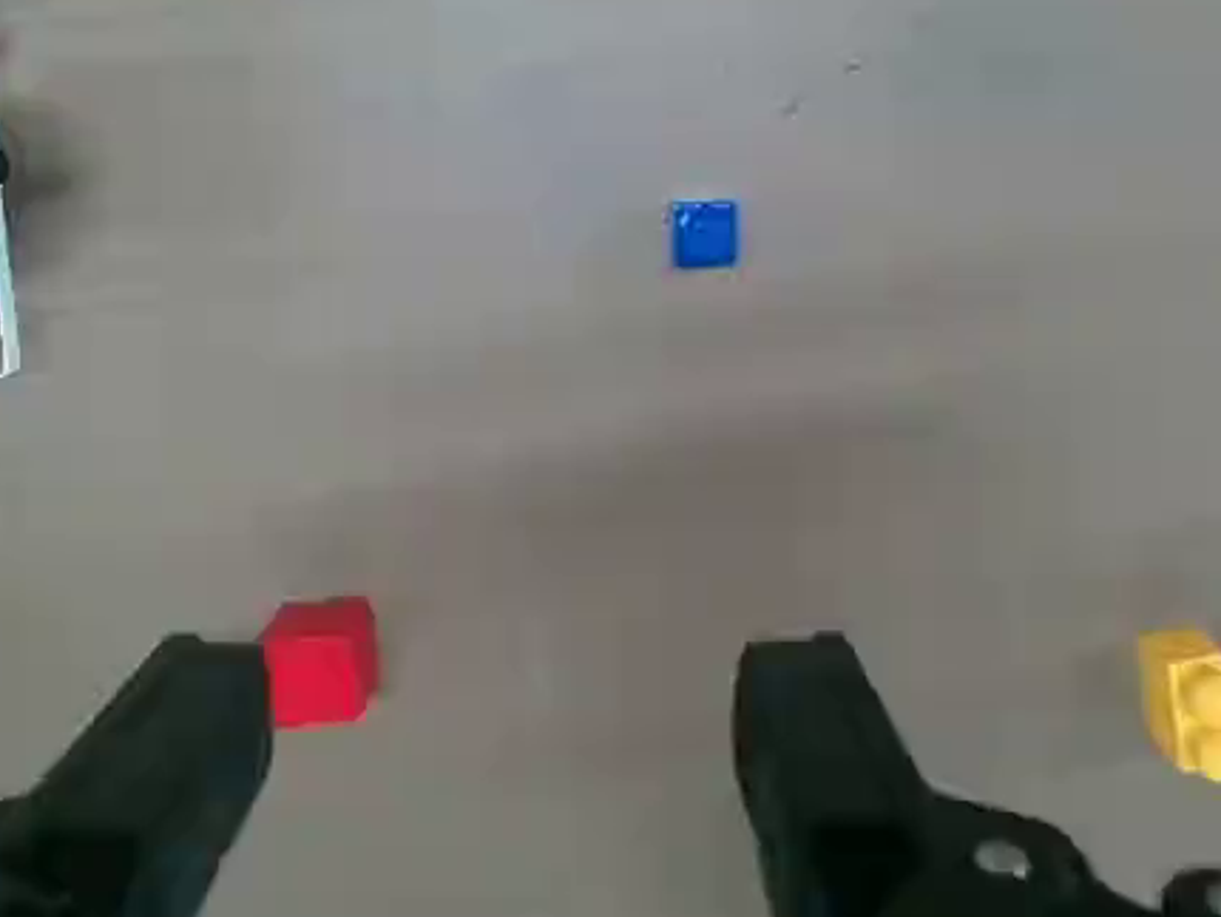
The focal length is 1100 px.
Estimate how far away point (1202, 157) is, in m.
0.56
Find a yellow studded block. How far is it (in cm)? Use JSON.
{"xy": [1196, 705], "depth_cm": 55.4}
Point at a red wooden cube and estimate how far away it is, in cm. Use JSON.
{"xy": [322, 660], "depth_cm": 54.5}
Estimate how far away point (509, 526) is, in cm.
59.4
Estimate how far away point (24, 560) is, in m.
0.60
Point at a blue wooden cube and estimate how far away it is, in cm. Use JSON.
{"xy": [705, 234], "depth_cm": 54.0}
